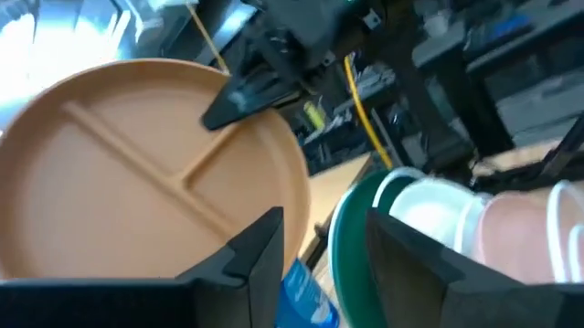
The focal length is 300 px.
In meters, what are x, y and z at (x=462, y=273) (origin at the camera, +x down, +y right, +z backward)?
(0.022, 0.034, -0.058)

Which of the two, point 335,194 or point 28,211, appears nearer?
point 28,211

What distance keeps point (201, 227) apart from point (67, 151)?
0.108m

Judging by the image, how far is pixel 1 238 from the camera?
17.8 centimetres

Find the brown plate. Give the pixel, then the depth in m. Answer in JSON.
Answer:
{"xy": [137, 174], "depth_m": 0.216}

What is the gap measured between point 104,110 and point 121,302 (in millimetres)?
231

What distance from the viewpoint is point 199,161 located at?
0.739 feet

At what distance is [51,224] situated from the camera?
19.3 cm

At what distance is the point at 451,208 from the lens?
0.353m

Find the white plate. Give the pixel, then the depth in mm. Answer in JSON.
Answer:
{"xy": [429, 216], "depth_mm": 352}

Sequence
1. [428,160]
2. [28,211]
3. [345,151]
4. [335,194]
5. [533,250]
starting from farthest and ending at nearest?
[345,151]
[335,194]
[428,160]
[533,250]
[28,211]

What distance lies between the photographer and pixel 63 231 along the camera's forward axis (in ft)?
0.636

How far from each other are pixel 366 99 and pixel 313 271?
24.79 inches

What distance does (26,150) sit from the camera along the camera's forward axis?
197 mm

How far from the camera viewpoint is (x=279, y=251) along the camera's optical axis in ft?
0.283

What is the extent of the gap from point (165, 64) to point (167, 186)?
9.5cm

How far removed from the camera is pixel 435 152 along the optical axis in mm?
585

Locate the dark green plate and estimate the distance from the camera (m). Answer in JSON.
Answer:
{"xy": [351, 228], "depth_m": 0.338}

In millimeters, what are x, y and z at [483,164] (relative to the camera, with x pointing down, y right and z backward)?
(2, 414, -630)

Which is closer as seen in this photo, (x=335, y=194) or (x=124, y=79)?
(x=124, y=79)
